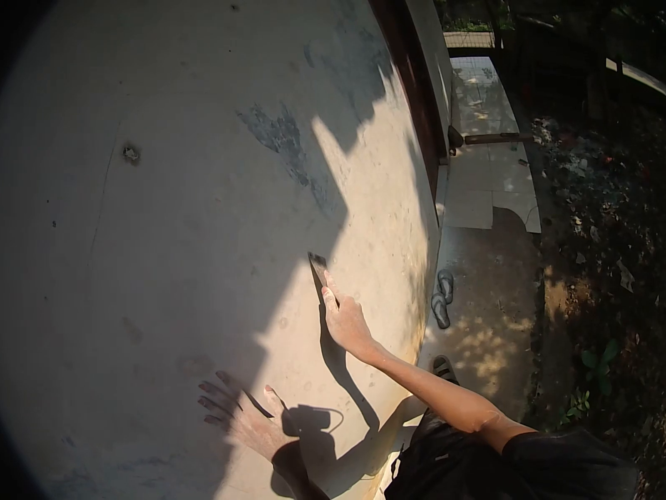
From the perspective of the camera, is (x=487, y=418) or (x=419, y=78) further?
(x=419, y=78)

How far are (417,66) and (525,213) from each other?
1.358 m

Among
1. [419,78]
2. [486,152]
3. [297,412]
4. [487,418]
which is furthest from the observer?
[486,152]

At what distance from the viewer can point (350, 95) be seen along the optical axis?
1.819ft

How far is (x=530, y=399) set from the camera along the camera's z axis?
950mm

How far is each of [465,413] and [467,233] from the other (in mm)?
1684

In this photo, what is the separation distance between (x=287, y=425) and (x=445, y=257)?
1684 millimetres

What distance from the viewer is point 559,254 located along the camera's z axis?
1.654 metres

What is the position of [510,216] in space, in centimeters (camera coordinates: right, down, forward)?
(136.5, -26.8, 162.9)

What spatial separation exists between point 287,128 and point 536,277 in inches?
67.72

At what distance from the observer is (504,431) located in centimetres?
22.1

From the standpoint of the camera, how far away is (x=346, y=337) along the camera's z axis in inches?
14.87

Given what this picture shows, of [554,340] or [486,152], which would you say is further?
[486,152]

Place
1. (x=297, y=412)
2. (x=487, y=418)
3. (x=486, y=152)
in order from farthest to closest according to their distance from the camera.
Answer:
(x=486, y=152), (x=297, y=412), (x=487, y=418)

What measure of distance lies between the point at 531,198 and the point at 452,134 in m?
1.083

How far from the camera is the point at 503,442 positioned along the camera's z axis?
0.208m

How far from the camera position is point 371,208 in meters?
0.696

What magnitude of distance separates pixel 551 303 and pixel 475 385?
103.2 centimetres

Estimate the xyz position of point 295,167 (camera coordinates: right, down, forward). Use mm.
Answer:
(-65, -142, 422)

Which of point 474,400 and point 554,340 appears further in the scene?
point 554,340

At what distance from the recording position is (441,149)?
2.092 meters

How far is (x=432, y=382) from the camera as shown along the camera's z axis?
33.1 centimetres

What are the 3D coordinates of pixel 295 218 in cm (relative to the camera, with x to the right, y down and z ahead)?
(-6.4, -5.4, 43.4)
